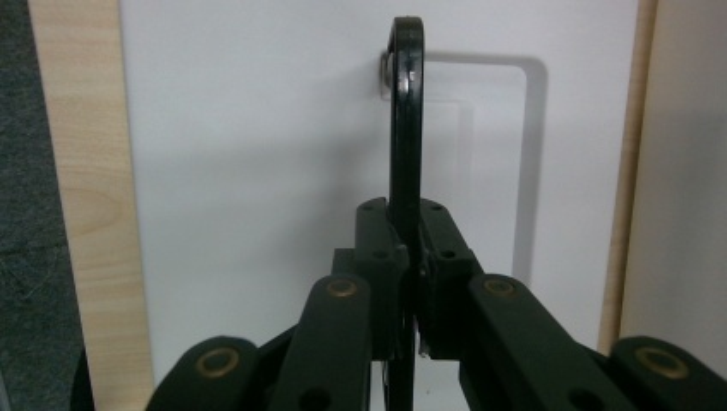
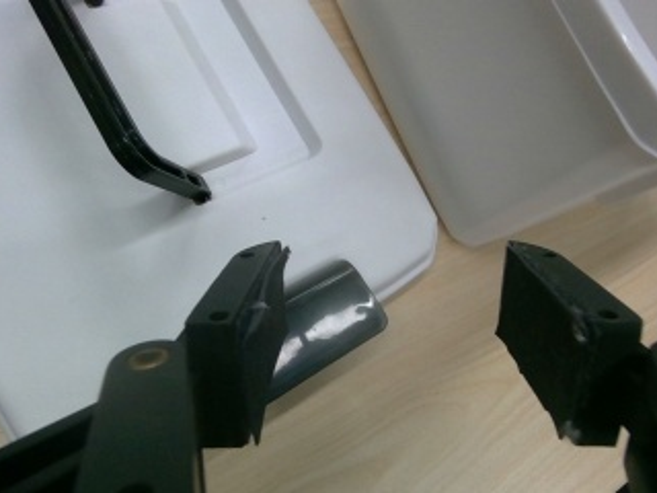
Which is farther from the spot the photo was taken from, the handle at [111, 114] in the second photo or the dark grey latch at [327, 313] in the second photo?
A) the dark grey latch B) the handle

A) the dark grey latch

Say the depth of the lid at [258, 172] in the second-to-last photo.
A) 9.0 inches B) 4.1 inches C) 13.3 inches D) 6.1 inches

D) 6.1 inches

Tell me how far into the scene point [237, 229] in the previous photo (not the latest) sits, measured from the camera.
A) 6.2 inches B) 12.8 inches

A) 6.2 inches

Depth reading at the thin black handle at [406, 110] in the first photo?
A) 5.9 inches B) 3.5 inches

B) 3.5 inches

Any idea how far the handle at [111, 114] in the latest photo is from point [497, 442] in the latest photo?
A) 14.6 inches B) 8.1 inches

B) 8.1 inches

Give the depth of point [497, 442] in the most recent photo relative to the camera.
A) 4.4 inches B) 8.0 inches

B) 8.0 inches

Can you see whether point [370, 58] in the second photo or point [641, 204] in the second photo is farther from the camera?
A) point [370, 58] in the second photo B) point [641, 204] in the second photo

B) point [641, 204] in the second photo

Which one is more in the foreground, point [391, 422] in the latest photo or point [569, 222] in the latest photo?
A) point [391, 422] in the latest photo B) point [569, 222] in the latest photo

A) point [391, 422] in the latest photo

